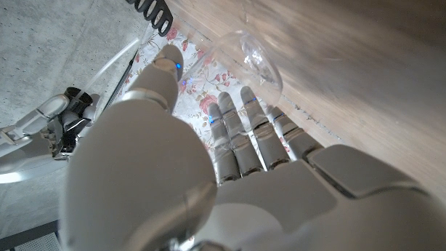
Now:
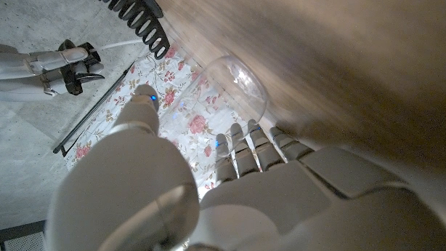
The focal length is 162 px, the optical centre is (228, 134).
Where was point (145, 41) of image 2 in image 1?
[147, 17]
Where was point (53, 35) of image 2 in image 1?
[56, 34]
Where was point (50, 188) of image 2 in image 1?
hidden
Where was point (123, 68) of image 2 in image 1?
[128, 59]
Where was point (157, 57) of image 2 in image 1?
[161, 33]
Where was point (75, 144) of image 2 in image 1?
hidden
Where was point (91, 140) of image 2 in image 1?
hidden
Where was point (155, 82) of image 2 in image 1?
hidden
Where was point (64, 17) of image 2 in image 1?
[62, 13]
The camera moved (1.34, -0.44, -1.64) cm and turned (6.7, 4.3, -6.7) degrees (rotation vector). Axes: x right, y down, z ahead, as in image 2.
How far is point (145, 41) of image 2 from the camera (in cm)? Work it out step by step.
Match in image 1: (147, 17)
Lens distortion: small, but non-square pixels can throw off triangulation
Depth ≈ 25.1 cm
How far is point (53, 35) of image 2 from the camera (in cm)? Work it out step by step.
Match in image 1: (56, 34)
Lens distortion: small, but non-square pixels can throw off triangulation
Depth ≈ 64.2 cm
